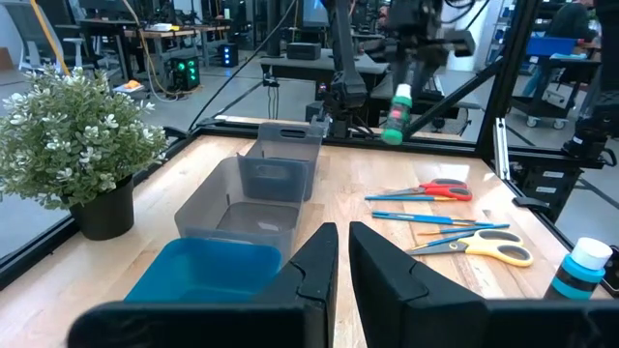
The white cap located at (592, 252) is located 34.1cm from the end effector's fingertips.
